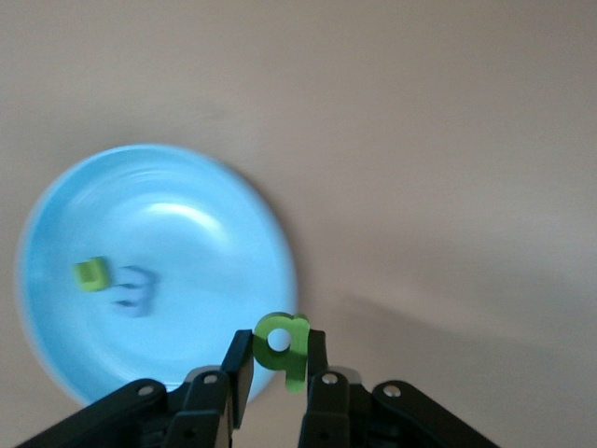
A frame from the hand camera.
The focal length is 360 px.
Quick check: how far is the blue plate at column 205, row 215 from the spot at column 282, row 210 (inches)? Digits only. 2.1
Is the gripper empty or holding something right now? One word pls Holding
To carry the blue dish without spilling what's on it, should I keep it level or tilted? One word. Level
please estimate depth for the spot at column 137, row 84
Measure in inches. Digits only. 10.4
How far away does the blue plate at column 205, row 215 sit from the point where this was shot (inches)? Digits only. 10.1
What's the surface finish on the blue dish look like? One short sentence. It's smooth and glossy, with a bright light reflection.
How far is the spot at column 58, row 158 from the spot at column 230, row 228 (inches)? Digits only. 5.9
